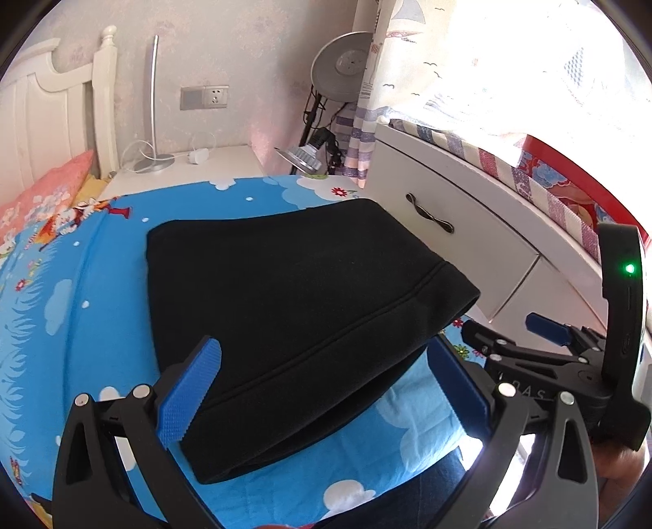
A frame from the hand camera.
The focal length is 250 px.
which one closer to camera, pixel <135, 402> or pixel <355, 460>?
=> pixel <135, 402>
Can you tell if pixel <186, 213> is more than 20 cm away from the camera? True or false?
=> true
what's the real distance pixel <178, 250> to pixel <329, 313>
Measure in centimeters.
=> 18.0
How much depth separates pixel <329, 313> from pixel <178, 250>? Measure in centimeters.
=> 3.5
